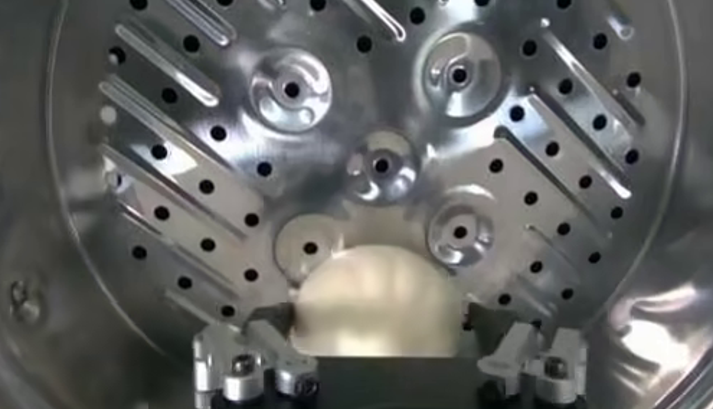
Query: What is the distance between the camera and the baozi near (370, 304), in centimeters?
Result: 22.6
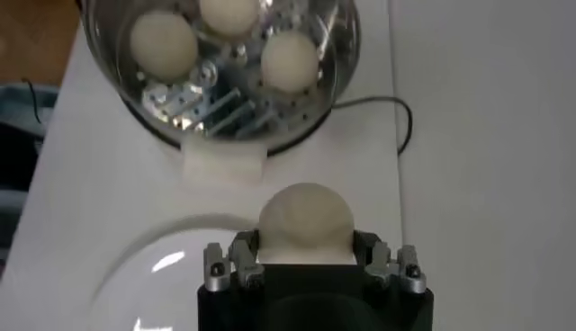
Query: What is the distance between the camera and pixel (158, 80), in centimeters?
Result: 36.0
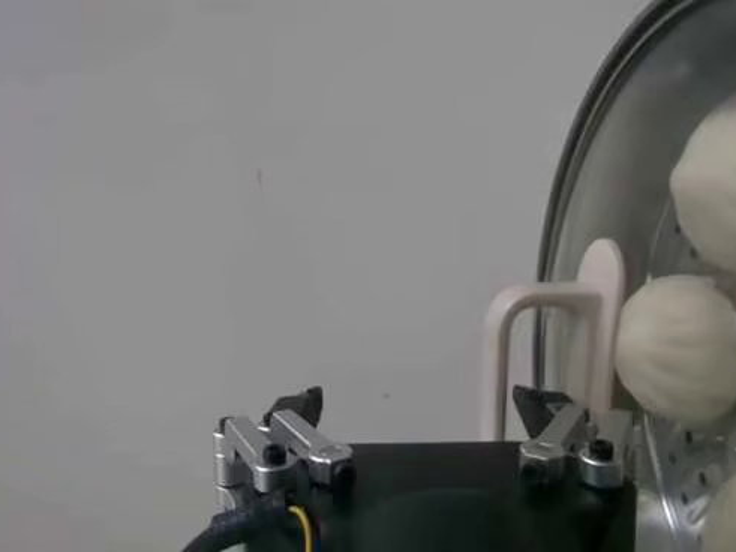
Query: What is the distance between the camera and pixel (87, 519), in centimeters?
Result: 50.9
